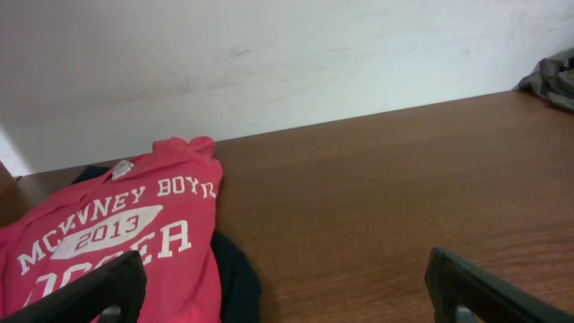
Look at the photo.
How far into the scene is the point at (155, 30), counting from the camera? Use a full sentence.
Along the camera's viewing axis, the point at (155, 30) is 51.4 centimetres out.
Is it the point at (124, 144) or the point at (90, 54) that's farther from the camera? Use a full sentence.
Of the two, the point at (124, 144) and the point at (90, 54), the farther is the point at (124, 144).
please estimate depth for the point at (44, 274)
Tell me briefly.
The point at (44, 274) sits 32.5 centimetres from the camera.
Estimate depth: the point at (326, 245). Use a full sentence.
Along the camera's viewing axis, the point at (326, 245) is 32.7 centimetres out.
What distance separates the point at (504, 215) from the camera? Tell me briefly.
The point at (504, 215) sits 32.3 centimetres from the camera.
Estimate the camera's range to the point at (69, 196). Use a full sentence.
The camera sees the point at (69, 196) at a depth of 45.2 centimetres.
